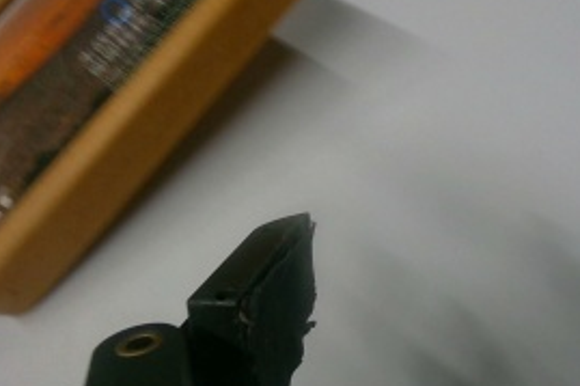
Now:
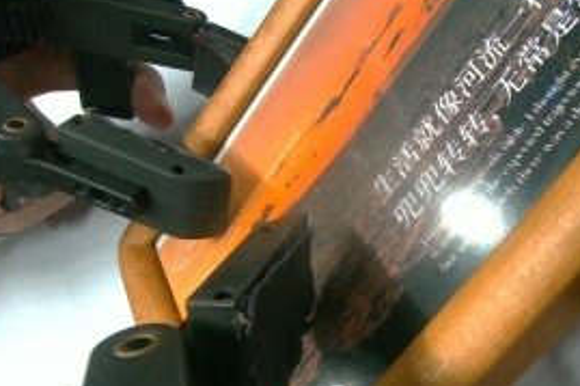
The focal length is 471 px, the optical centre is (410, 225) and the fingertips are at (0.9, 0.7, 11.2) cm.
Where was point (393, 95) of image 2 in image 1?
[102, 9]
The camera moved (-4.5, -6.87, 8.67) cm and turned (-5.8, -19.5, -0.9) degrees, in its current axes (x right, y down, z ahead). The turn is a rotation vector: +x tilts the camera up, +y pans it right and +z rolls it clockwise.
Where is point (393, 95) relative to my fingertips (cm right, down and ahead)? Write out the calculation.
In image 1: (102, 9)
Lens distortion: small
Corrected for the turn = (102, 9) rotated by (5.8, 19.5, 0.9) degrees = (290, -19)
Shift in y = -19 − 95 = -114 px
Pixels from centre = -19 − 225 = -244 px
Depth = (focal length × move down − pixels from centre × move ahead) / shift = (471 × (-6.87) − (-244) × 8.67) / (-114) = (-3235.77 − (-2115.48)) / (-114) = -1120.29 / (-114) = 9.8 cm
Right of the camera = (x − centre x) × depth / focal length = (393 − 410) × 9.8 / 471 = -0.4 cm
Down from the camera = (y − centre y) × depth / focal length = (95 − 225) × 9.8 / 471 = -2.7 cm
Offset = (right, down, depth) − fingertips = (-0.4, -2.7, 9.8) − (0.9, 0.7, 11.2) = (-1.3, -3.4, -1.4) cm
Would closing now pinch that exact spot? no
